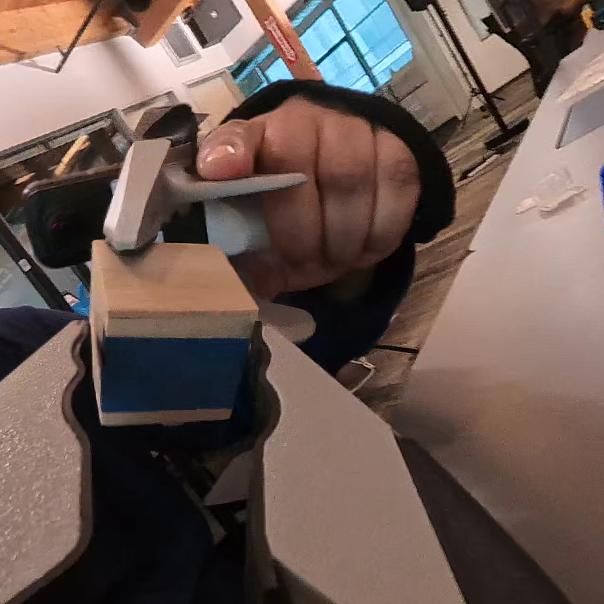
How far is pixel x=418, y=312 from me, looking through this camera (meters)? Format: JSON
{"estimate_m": 2.849}
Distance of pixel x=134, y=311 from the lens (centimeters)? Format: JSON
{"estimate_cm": 11.9}
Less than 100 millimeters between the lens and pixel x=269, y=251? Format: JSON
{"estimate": false}
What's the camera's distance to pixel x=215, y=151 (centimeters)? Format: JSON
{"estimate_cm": 19.0}
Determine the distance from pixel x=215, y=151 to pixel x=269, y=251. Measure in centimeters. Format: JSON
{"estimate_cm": 5.2}
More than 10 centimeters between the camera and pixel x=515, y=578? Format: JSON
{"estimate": false}
